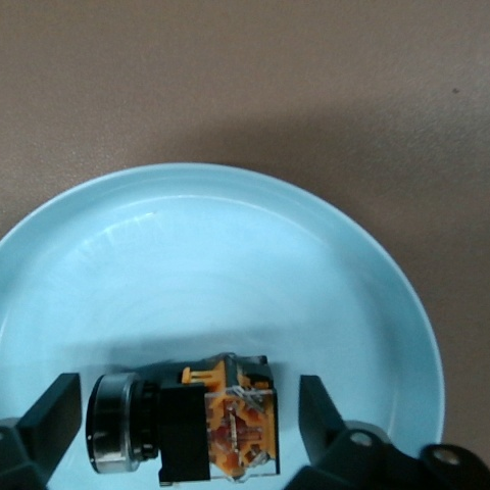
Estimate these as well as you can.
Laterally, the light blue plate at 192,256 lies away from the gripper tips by 0.2 cm to the right.
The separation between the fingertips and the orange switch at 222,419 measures 3.0 cm.
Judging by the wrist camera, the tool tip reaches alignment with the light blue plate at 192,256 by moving up.
